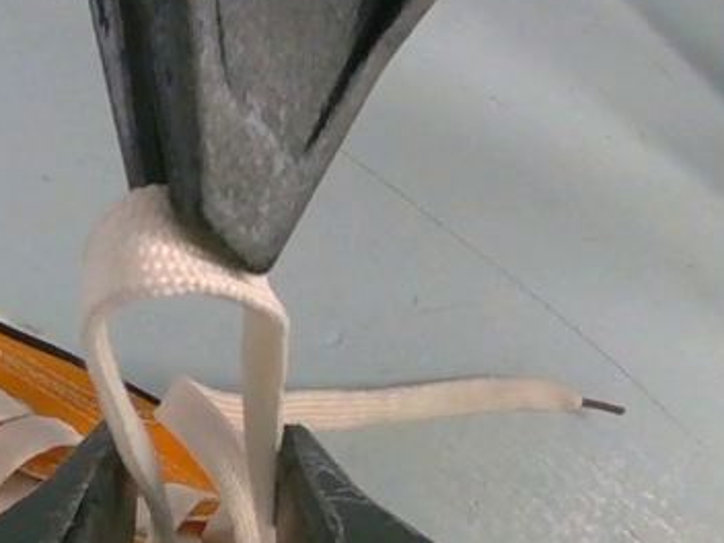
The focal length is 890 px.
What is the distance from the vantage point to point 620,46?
42.0cm

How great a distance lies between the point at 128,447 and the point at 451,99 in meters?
0.257

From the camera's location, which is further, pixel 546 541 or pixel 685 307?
pixel 685 307

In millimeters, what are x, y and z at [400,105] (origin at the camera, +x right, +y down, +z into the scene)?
(12, -60, 335)

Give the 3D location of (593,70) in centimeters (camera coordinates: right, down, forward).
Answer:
(9.5, -8.4, 40.4)

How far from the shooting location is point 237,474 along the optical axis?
0.524 feet

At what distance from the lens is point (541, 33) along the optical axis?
0.394 meters

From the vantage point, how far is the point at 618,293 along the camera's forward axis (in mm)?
362

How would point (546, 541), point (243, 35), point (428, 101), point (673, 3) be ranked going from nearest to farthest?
point (243, 35)
point (546, 541)
point (428, 101)
point (673, 3)

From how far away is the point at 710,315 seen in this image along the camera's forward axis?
0.387 meters

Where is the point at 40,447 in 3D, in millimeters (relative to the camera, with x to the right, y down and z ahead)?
(-65, 35, 168)

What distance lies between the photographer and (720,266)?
402mm

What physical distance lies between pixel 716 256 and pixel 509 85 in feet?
0.386

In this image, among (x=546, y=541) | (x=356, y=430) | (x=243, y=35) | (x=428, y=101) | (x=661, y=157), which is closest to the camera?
(x=243, y=35)

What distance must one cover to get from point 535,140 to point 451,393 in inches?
4.72

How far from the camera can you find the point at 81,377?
0.658 feet

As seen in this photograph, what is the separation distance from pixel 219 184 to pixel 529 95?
30.7 centimetres

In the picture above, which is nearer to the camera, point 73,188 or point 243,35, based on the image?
point 243,35

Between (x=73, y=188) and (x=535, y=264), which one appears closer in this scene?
(x=73, y=188)

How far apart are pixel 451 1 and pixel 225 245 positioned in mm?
305

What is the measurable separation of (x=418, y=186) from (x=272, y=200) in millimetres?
237

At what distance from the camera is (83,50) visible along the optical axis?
270mm

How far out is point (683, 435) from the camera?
1.161ft
